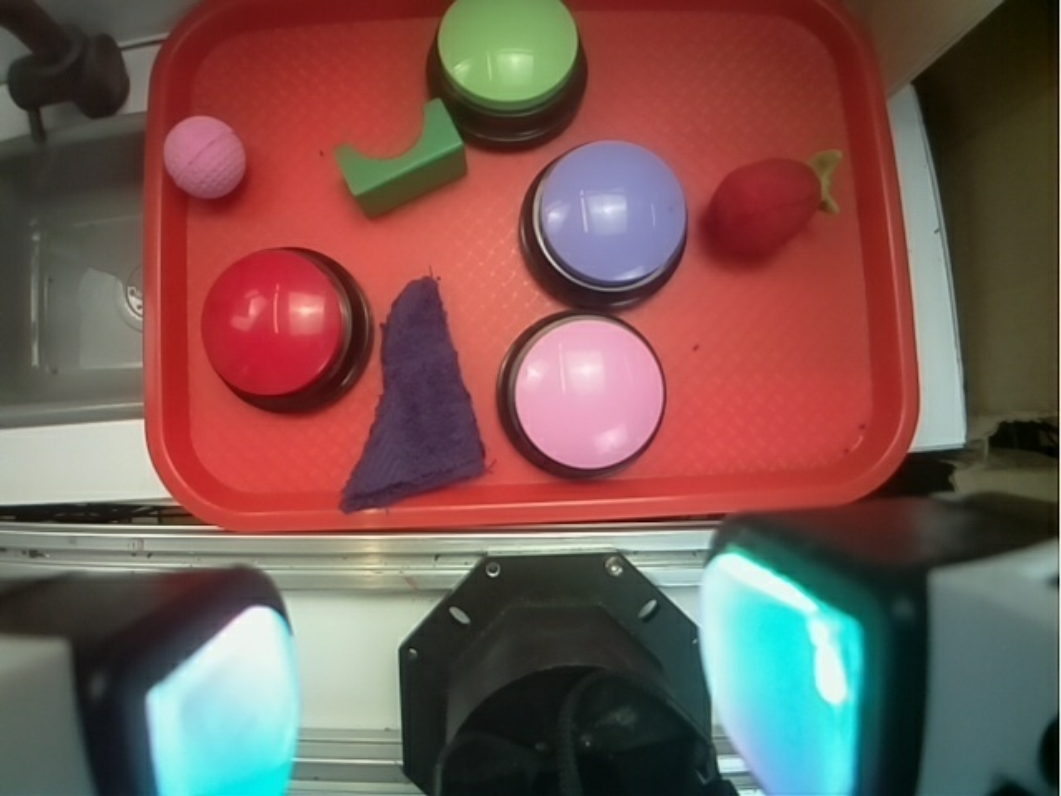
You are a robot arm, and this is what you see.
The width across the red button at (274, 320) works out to 8.3 centimetres.
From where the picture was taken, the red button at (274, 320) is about 26.4 centimetres away.
